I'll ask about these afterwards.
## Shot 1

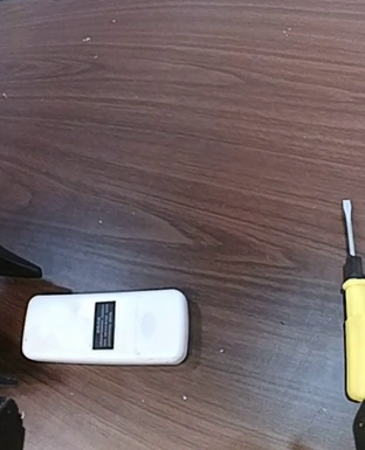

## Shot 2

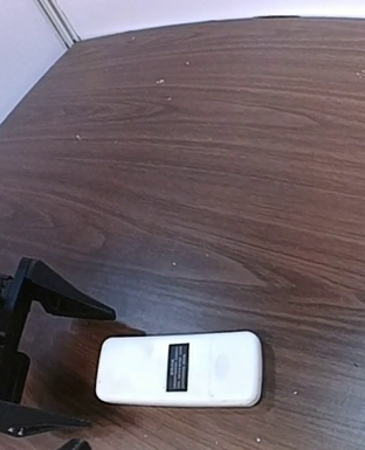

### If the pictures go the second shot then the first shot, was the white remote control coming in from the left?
No

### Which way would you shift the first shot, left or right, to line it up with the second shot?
Right

